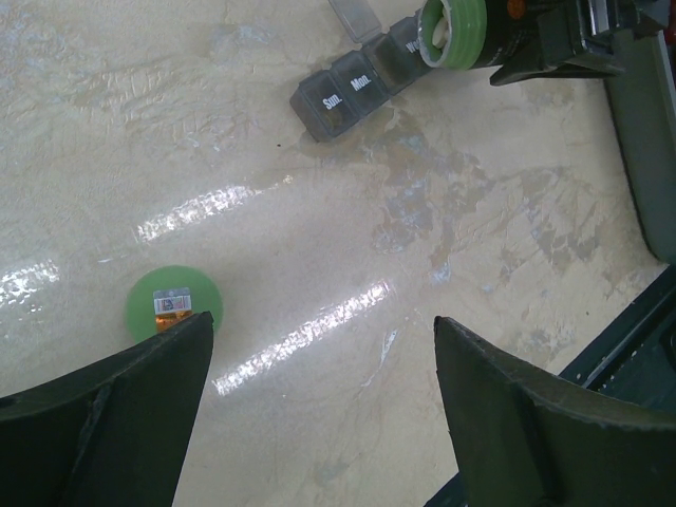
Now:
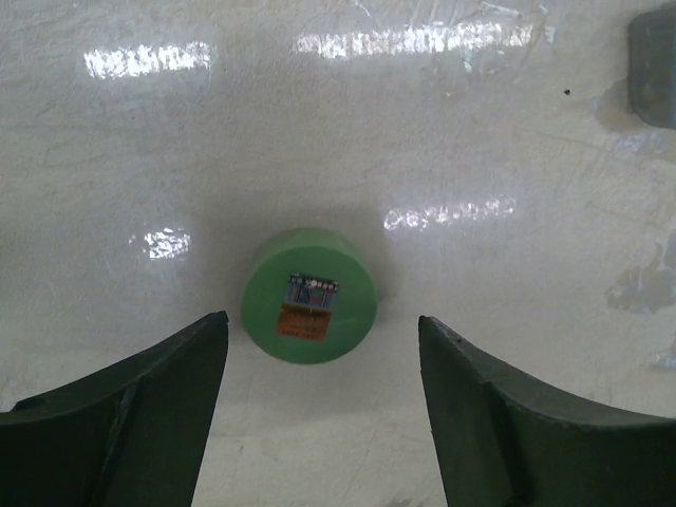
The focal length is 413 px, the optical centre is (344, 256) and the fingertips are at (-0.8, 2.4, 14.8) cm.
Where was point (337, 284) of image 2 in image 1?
[188, 288]
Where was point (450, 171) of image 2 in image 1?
[235, 207]
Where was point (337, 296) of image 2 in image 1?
[191, 296]
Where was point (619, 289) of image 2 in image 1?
[377, 242]
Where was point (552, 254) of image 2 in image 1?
[323, 233]
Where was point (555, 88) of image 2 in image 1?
[271, 145]
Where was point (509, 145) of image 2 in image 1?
[262, 181]
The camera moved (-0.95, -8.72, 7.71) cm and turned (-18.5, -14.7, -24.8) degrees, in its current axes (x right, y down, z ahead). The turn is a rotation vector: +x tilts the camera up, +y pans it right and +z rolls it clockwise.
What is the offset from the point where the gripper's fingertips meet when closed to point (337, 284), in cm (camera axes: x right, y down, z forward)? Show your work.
Match in image 1: (188, 288)
Lens distortion: small
With the camera's turn undone = (188, 288) rotated by (18.5, 14.7, 24.8) degrees = (323, 112)
Disparity in y = 112 − 284 = -172 px
Pixels from centre = 112 − 256 = -144 px
Depth = (focal length × move down − pixels from centre × move ahead) / disparity = (413 × (-8.72) − (-144) × 7.71) / (-172) = (-3601.36 − (-1110.24)) / (-172) = -2491.12 / (-172) = 14.5 cm
Right of the camera = (x − centre x) × depth / focal length = (337 − 344) × 14.5 / 413 = -0.2 cm
Down from the camera = (y − centre y) × depth / focal length = (284 − 256) × 14.5 / 413 = 1.0 cm
From the fingertips = (right, down, depth) − fingertips = (-0.2, 1.0, 14.5) − (-0.8, 2.4, 14.8) = (0.6, -1.4, -0.3) cm
Would closing now pinch that exact spot? maybe
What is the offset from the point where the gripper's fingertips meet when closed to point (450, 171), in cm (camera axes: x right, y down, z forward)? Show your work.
Match in image 1: (235, 207)
Lens distortion: small
With the camera's turn undone = (235, 207) rotated by (18.5, 14.7, 24.8) degrees = (398, 45)
Disparity in y = 45 − 171 = -126 px
Pixels from centre = 45 − 256 = -211 px
Depth = (focal length × move down − pixels from centre × move ahead) / disparity = (413 × (-8.72) − (-211) × 7.71) / (-126) = (-3601.36 − (-1626.81)) / (-126) = -1974.55 / (-126) = 15.7 cm
Right of the camera = (x − centre x) × depth / focal length = (450 − 344) × 15.7 / 413 = 4.0 cm
Down from the camera = (y − centre y) × depth / focal length = (171 − 256) × 15.7 / 413 = -3.2 cm
From the fingertips = (right, down, depth) − fingertips = (4.0, -3.2, 15.7) − (-0.8, 2.4, 14.8) = (4.8, -5.6, 0.9) cm
Would closing now pinch that exact spot? no
